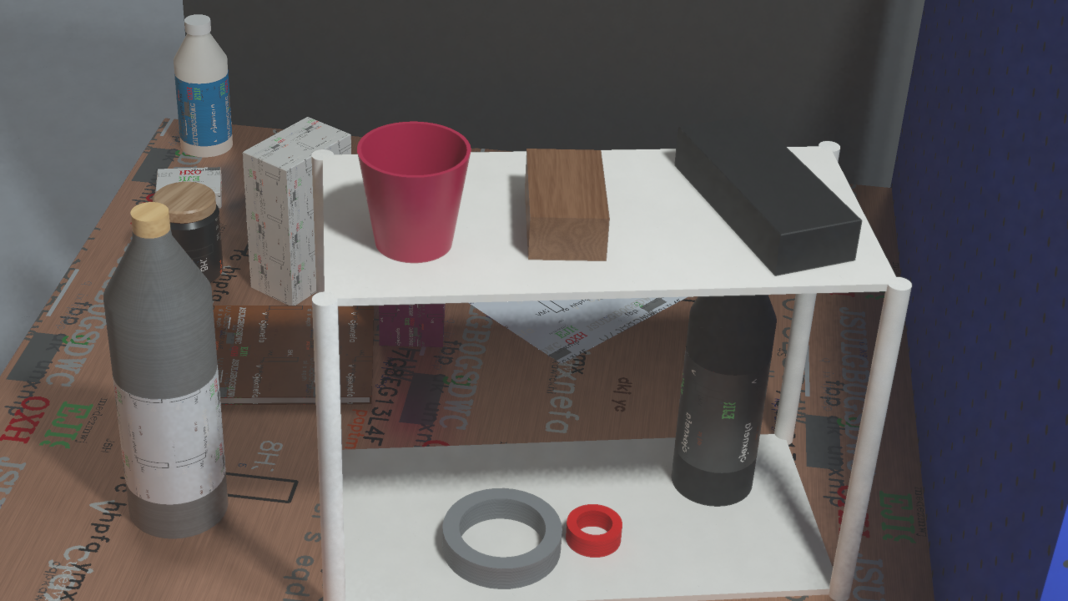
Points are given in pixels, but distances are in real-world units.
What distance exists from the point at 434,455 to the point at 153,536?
0.269 metres

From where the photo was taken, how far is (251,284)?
72.26 inches

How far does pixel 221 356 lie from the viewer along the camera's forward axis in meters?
1.720

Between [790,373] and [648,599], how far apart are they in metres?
0.275

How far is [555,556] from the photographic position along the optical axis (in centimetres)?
148.2

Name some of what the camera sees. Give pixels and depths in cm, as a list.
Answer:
- cup (414, 202): 125.8 cm

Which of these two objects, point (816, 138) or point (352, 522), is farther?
point (816, 138)

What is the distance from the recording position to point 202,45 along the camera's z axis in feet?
6.560

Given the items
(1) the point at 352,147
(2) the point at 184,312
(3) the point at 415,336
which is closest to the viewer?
(2) the point at 184,312

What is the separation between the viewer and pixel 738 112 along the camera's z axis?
2198 mm

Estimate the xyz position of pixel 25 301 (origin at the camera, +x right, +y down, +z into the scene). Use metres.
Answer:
(-0.955, 0.002, 3.208)

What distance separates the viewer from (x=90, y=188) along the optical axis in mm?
3556

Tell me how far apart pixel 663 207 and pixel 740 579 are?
34.3 cm

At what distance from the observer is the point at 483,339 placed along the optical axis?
1.779m

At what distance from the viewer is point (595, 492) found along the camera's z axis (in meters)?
1.574

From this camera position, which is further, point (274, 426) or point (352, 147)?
point (352, 147)

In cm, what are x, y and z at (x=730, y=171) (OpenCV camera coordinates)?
(15.6, -10.2, 135.9)

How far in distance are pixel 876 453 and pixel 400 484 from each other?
444 mm
